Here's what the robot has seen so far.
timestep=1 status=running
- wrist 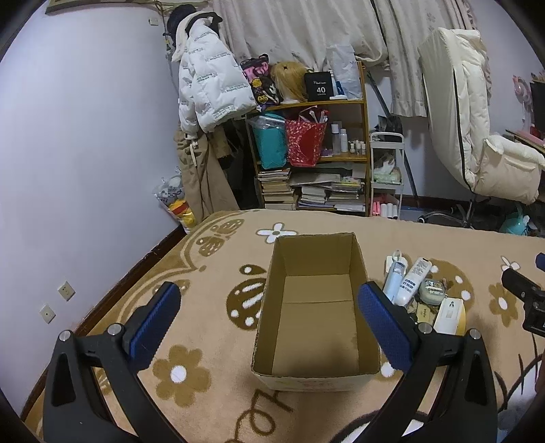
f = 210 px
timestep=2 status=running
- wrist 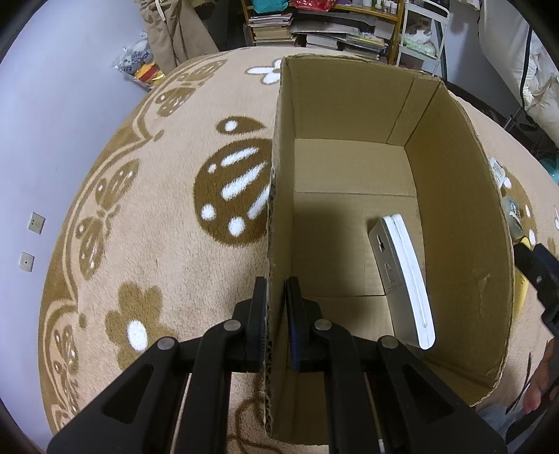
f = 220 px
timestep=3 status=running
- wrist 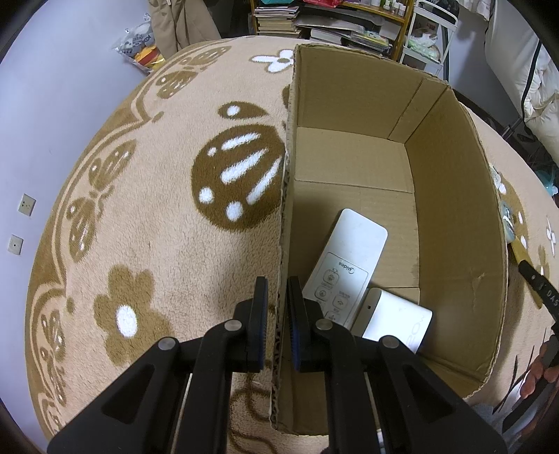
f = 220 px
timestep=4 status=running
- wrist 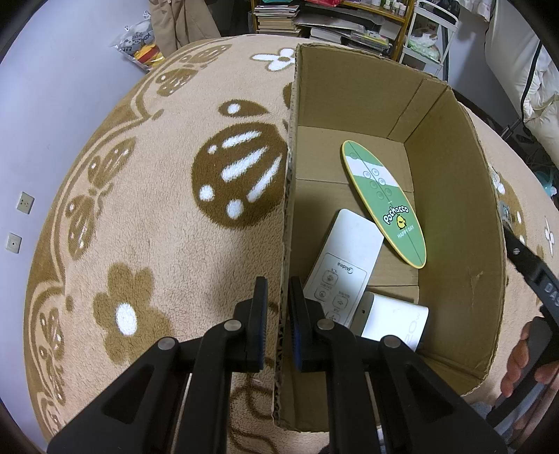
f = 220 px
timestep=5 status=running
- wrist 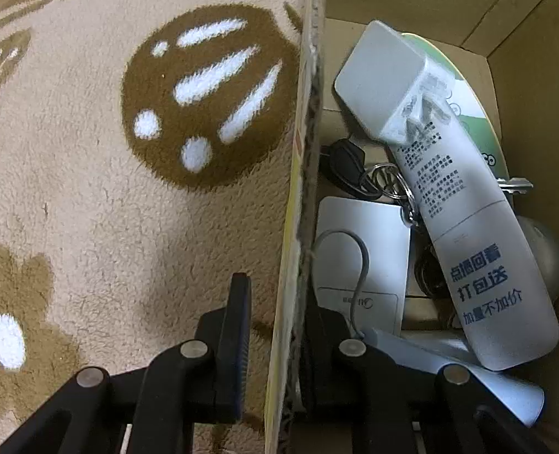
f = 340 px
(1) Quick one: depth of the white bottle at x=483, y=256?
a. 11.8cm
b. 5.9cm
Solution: a
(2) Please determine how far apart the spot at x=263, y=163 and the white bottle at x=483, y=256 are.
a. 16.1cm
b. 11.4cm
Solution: b
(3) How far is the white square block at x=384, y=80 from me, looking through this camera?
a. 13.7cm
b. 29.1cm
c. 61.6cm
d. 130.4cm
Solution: a
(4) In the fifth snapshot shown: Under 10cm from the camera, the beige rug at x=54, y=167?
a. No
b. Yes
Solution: a
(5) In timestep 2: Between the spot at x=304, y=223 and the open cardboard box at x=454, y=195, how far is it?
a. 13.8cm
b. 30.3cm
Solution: a
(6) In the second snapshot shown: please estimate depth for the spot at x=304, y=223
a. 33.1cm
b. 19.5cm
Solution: b
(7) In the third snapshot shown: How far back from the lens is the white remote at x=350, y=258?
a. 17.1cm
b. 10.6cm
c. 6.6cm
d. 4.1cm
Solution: a
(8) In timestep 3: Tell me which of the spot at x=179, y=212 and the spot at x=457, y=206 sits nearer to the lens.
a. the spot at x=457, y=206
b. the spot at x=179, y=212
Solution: a
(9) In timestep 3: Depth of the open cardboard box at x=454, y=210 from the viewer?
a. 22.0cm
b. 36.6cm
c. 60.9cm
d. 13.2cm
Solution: d
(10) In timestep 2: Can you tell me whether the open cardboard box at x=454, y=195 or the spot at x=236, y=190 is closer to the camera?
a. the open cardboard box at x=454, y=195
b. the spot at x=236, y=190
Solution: a
